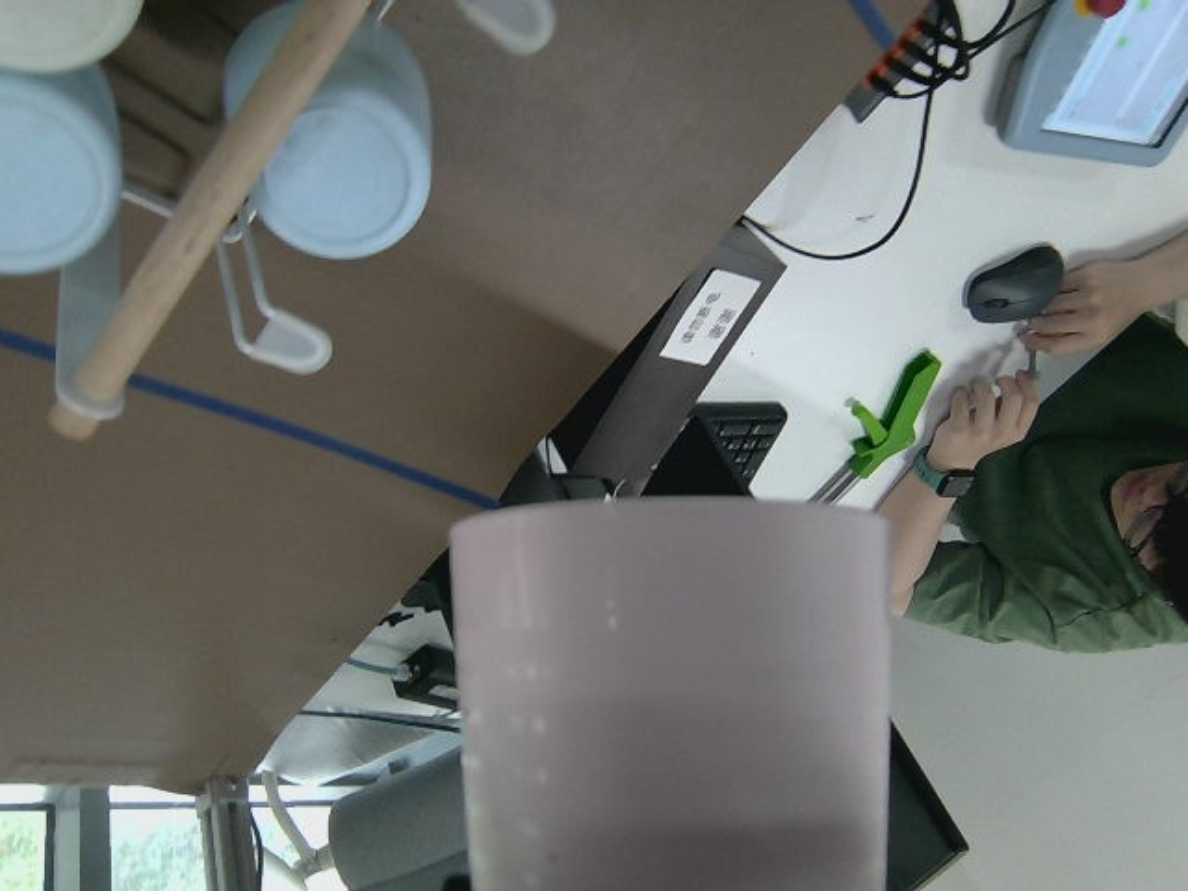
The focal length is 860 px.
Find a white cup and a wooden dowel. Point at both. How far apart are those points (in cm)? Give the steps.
White cup: pixel (674, 658), depth ~ 10.9 cm
Wooden dowel: pixel (320, 32), depth ~ 22.0 cm
Difference across the image ~ 15.5 cm
Depth difference = 22.0 - 10.9 = 11.1 cm
Total distance = sqrt(difference across the image**2 + depth difference**2) = sqrt(15.5**2 + 11.1**2) = 19.1 cm
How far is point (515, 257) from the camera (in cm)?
50.1
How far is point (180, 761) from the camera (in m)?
0.715
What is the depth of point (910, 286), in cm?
81.7
